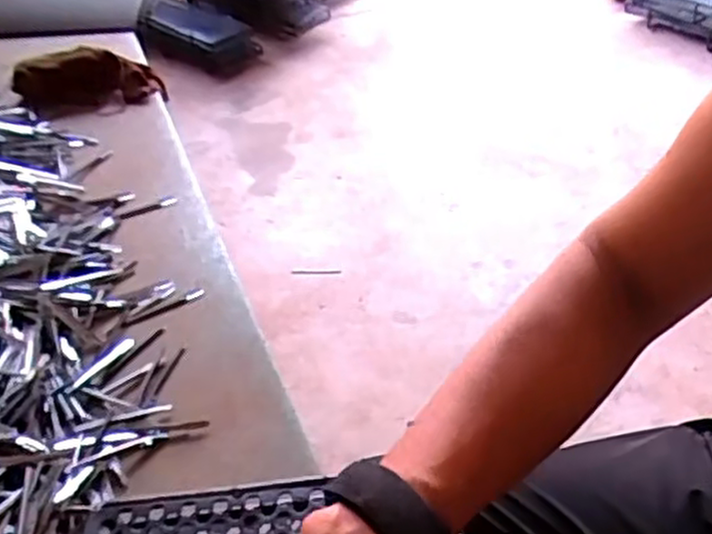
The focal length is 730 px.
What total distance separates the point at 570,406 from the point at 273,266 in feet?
3.865

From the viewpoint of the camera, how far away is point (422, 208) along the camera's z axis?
160.0 centimetres

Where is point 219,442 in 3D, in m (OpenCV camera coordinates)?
(-0.095, 0.126, 0.543)

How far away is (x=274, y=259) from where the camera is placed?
1.514 metres

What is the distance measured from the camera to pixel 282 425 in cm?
54.6

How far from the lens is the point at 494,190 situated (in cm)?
165.0

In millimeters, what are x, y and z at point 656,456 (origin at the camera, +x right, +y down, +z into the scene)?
(222, 141, 515)

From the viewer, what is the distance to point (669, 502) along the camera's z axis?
0.477 metres

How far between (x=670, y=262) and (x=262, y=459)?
1.061 feet

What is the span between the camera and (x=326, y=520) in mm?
324

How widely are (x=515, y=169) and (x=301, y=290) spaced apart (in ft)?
1.971

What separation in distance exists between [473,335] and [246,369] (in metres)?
0.781

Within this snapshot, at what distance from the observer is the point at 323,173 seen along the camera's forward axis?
1.683 metres

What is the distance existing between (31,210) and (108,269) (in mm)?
135

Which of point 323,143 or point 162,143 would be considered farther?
point 323,143

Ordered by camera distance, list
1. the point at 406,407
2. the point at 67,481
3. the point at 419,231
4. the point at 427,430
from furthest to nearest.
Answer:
the point at 419,231
the point at 406,407
the point at 67,481
the point at 427,430

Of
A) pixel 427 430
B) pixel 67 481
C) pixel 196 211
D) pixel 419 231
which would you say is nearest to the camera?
pixel 427 430

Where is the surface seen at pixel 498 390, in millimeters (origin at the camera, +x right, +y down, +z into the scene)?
(69, 59, 343)

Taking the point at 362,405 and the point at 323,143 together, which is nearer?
the point at 362,405

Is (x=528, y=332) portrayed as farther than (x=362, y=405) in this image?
No

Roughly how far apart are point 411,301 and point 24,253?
2.627 feet

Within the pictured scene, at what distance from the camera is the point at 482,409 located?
0.340 m

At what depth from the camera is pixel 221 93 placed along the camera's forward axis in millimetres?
1941
